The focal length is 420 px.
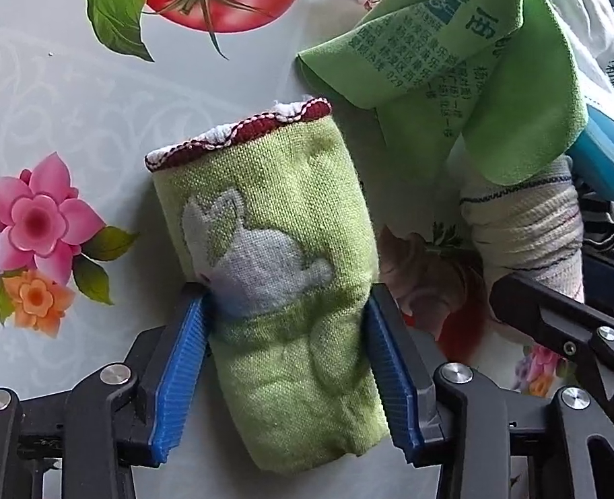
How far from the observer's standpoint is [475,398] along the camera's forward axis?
0.07m

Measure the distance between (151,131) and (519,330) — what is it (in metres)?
0.15

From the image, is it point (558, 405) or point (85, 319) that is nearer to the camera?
point (558, 405)

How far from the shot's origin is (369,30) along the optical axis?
0.404ft

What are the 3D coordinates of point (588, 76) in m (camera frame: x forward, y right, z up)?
(0.143, 0.129, 0.072)

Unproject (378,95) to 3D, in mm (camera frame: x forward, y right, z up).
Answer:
(134, 25, 52)

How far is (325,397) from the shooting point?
0.12 m

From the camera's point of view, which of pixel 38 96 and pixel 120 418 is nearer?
pixel 120 418

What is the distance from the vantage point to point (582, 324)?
0.12 metres

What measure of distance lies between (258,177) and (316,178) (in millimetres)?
15

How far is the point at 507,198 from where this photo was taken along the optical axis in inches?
5.38

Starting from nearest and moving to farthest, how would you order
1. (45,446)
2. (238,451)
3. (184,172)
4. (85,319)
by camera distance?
(45,446) → (184,172) → (85,319) → (238,451)

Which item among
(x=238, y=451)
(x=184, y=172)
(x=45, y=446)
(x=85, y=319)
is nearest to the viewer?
(x=45, y=446)

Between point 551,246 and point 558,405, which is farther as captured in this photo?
point 551,246

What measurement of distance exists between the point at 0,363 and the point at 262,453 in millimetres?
92

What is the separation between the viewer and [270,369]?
11.2cm

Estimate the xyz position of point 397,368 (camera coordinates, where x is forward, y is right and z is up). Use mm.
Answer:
(86, 20, -26)

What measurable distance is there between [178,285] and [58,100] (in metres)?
0.07

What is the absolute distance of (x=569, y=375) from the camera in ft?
0.71

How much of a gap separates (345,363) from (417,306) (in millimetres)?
61

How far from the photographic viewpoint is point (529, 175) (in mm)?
128

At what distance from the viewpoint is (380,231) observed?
6.09 inches

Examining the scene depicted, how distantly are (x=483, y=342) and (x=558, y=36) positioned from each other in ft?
0.44
